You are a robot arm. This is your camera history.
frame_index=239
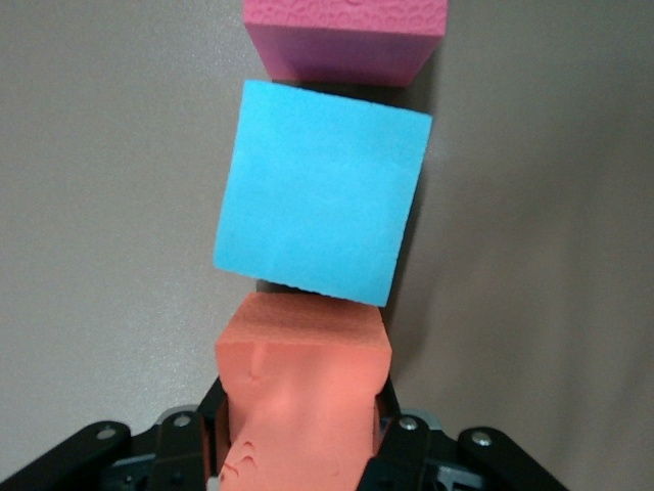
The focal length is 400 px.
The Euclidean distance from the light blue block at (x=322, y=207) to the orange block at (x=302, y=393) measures 2.4 in.
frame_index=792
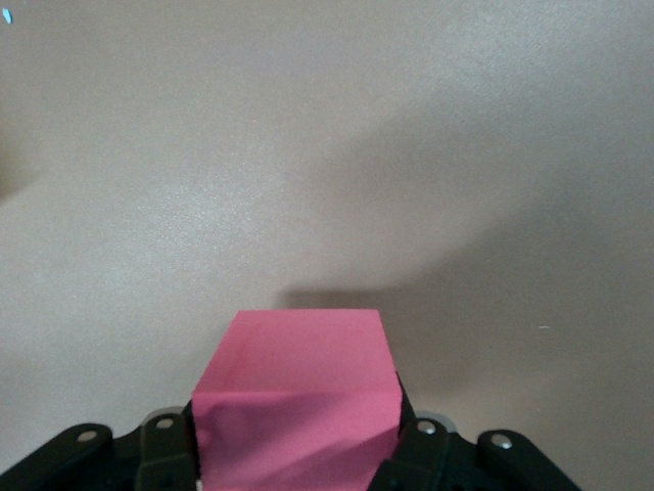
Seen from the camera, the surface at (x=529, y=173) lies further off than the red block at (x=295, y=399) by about 2.9 in.
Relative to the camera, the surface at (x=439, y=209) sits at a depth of 7.5 in.
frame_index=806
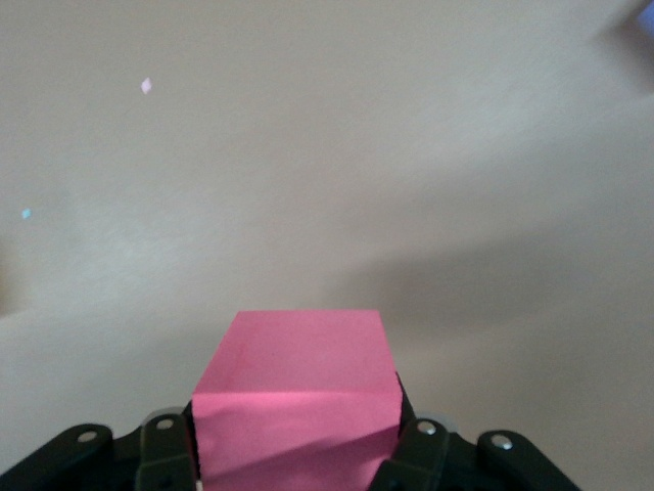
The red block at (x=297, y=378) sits 4.7 in from the camera.
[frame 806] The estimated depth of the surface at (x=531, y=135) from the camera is 12.1 in.
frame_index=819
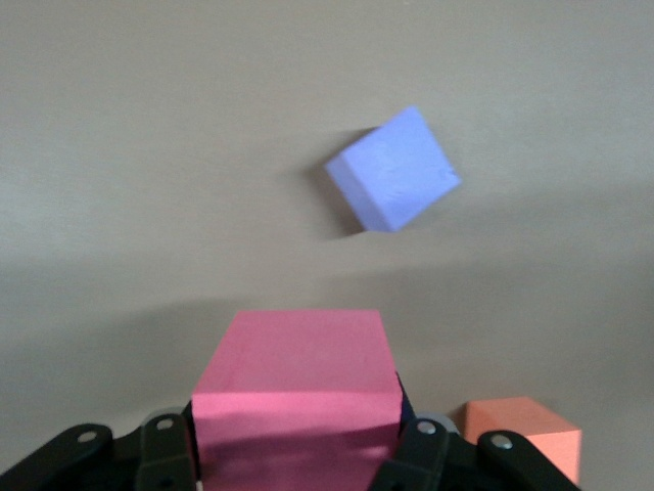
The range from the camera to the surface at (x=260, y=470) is 4.6 in.
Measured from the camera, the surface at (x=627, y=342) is 15.2 in away.
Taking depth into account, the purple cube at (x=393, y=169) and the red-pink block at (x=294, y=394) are 7.2 in apart.
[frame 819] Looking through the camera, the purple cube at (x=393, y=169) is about 10.2 in away.
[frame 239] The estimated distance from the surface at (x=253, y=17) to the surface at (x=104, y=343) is 6.5 in.
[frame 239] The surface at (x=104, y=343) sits 7.6 in from the camera.
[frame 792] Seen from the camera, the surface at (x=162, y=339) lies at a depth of 8.1 in.
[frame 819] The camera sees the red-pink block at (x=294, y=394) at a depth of 4.4 in.
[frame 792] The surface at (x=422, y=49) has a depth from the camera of 7.1 in.
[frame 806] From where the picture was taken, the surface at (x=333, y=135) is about 11.9 in away.
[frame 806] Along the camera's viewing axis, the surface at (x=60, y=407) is 12.3 in out.
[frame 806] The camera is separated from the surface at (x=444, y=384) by 12.7 in.
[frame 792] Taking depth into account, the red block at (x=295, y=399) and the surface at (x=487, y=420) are 5.5 in apart.
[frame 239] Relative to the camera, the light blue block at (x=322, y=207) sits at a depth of 4.9 in.
